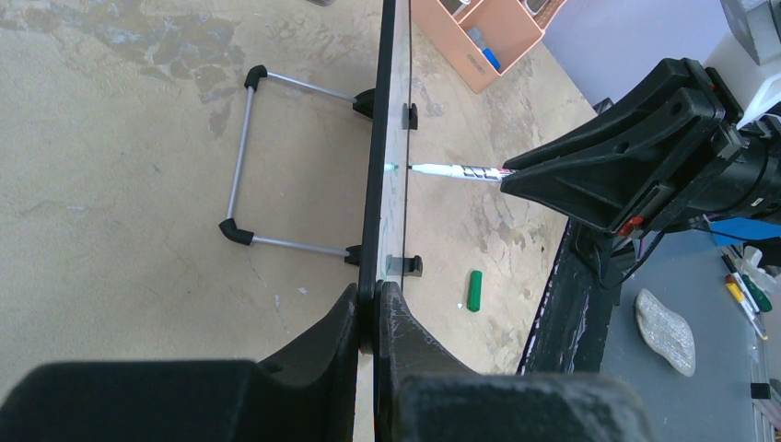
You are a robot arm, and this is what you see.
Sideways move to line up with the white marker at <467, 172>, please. right by 59 mm
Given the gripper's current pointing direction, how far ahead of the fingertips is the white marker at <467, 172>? 140 mm
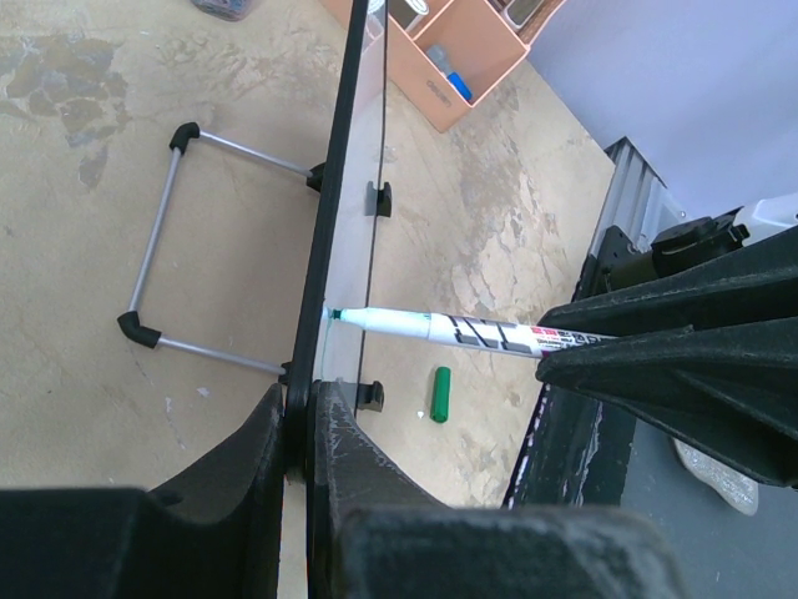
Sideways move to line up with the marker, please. right by 48 mm
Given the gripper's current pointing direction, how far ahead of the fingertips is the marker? 27 mm
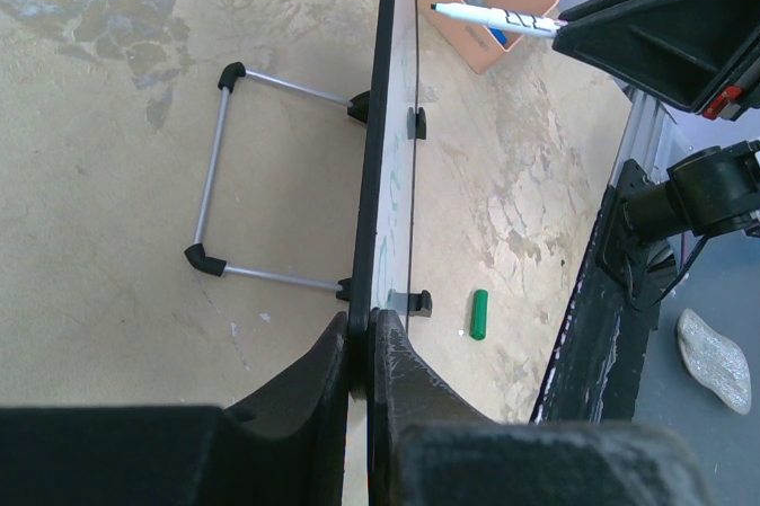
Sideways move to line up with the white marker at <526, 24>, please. right by 78 mm
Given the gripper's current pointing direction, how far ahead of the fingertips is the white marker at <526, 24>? 176 mm
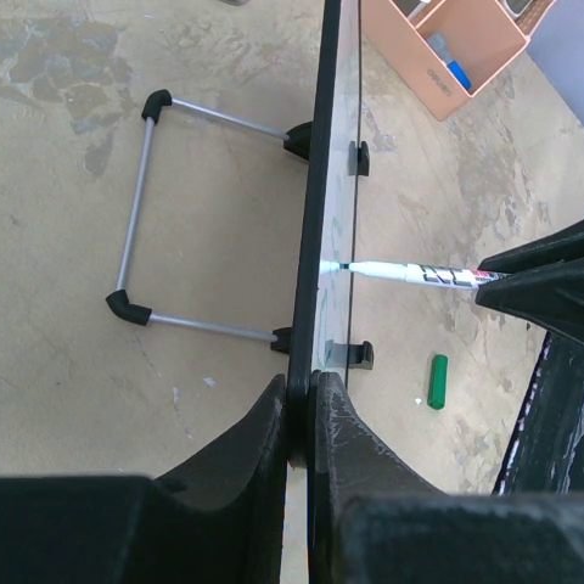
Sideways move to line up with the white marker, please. right by 44 mm
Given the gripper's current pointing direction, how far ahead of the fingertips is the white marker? 104 mm
